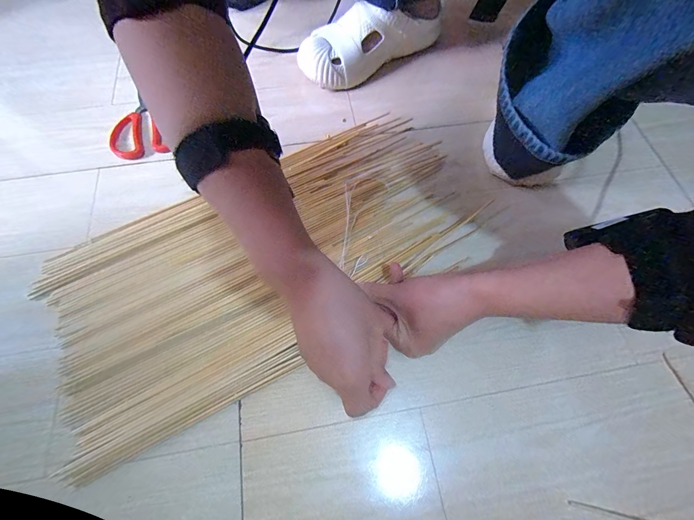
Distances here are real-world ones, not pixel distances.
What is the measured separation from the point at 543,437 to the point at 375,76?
0.52 m

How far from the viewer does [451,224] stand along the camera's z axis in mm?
379

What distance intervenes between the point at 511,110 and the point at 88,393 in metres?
0.52

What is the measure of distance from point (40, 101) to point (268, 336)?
0.52 meters

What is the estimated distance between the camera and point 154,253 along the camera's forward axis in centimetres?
35.6

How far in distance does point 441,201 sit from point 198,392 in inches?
13.90

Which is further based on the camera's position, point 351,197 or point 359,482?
point 351,197

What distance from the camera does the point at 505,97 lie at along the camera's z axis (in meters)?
0.33

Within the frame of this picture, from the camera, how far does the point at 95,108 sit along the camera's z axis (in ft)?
1.48

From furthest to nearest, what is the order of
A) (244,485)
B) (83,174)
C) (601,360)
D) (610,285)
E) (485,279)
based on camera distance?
(83,174) → (601,360) → (244,485) → (485,279) → (610,285)

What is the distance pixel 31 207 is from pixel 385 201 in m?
0.46

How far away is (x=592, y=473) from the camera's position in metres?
0.28

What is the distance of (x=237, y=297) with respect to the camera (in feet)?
1.10

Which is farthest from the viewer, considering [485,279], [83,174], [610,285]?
[83,174]

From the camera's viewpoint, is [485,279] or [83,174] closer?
[485,279]

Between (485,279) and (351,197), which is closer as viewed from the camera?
(485,279)

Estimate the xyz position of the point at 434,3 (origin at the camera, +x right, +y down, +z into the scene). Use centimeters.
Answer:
(13.1, -38.7, 45.2)

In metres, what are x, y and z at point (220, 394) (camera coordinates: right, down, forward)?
(-0.125, 0.133, 0.297)

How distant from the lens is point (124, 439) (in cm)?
27.9

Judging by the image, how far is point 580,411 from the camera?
0.30 m

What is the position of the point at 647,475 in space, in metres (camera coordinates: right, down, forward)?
(0.277, 0.198, 0.276)

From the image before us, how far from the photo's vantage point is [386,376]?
262 mm

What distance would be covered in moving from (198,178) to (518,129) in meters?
0.33
